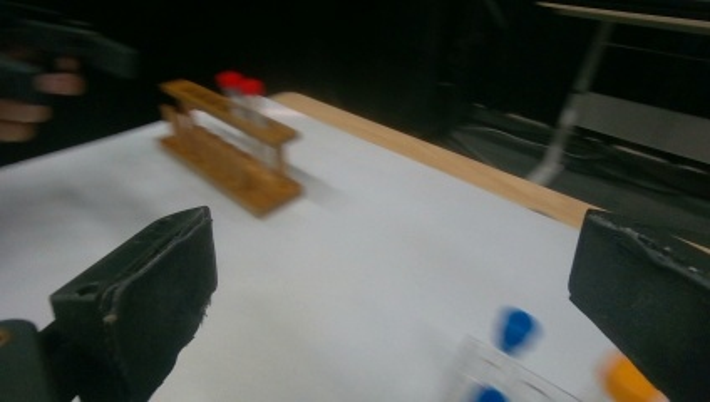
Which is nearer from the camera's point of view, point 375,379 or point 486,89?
point 375,379

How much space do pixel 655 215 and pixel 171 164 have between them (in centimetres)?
176.5

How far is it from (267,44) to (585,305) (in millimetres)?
1377

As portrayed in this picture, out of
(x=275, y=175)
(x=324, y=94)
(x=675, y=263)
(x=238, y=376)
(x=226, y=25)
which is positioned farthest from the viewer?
(x=324, y=94)

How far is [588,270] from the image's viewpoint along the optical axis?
0.266 ft

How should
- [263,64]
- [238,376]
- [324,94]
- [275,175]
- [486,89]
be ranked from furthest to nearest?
[486,89]
[324,94]
[263,64]
[275,175]
[238,376]

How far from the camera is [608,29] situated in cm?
131.2

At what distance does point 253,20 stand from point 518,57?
1.464 metres

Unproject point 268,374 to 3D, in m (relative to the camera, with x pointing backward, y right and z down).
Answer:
(-0.265, -0.063, 0.127)

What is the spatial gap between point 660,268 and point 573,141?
2196 mm

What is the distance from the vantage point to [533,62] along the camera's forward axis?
1.947 meters

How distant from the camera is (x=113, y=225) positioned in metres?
0.390

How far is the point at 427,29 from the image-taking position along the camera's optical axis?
144.0cm

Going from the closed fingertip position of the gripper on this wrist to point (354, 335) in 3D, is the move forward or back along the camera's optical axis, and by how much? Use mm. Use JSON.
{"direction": "forward", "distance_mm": 181}

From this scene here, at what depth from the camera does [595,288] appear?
0.261ft

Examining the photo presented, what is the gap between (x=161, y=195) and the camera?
43.6cm

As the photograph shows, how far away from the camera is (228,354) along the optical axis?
0.908 feet

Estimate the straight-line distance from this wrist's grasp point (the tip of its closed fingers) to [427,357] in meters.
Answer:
0.209

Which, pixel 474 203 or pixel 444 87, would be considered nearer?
pixel 474 203

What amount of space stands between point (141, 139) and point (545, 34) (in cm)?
199.2

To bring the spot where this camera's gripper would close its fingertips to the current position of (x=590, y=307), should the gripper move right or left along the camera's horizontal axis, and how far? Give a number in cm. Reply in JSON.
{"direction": "right", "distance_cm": 4.4}

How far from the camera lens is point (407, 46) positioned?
1.498 metres

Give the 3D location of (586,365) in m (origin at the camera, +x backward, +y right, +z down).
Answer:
(-0.277, 0.179, 0.127)

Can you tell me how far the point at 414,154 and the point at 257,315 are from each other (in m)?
0.363

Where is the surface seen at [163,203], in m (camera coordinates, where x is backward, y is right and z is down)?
(-0.422, -0.222, 0.004)

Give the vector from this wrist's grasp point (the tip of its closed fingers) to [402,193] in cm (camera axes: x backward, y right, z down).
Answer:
(-34.3, 5.1, -1.5)

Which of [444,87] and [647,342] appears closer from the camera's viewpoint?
[647,342]
